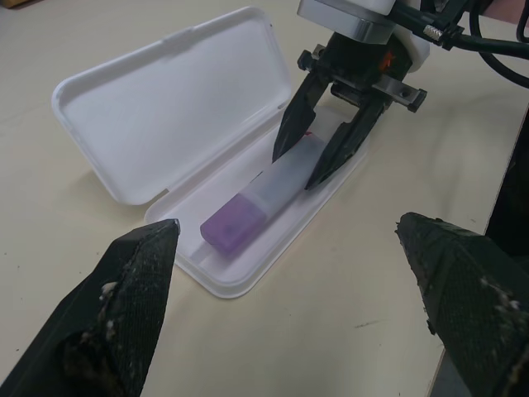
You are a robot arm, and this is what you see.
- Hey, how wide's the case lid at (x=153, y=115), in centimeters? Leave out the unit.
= 9.1
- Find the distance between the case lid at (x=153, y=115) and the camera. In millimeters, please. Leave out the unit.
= 223
